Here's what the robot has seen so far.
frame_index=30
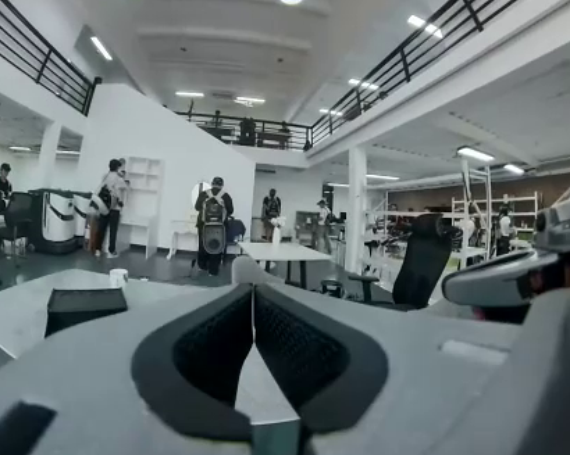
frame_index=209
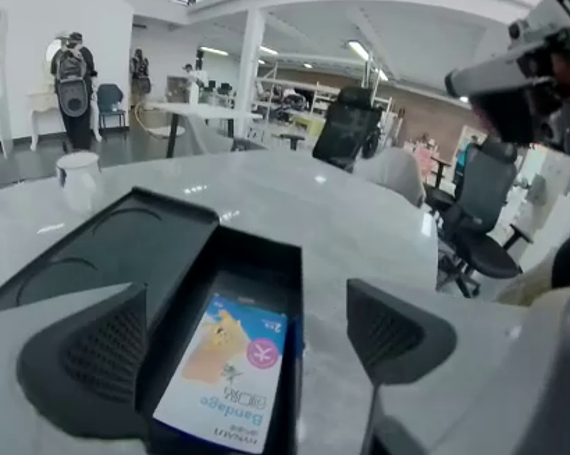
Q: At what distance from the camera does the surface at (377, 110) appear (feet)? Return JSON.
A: {"result_ft": 4.6}
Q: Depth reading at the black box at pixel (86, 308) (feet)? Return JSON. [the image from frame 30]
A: {"result_ft": 1.5}
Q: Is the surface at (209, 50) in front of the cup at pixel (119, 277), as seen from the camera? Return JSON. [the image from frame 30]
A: {"result": false}
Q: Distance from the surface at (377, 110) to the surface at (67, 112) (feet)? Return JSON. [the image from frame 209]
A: {"result_ft": 10.7}
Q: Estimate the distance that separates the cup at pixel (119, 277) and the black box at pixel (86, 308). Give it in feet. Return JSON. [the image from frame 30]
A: {"result_ft": 0.8}
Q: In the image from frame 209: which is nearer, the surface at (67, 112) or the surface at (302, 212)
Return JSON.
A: {"result": "surface at (302, 212)"}
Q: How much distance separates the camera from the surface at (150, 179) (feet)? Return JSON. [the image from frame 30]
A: {"result_ft": 11.6}
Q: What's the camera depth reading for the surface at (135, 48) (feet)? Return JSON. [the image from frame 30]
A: {"result_ft": 12.9}
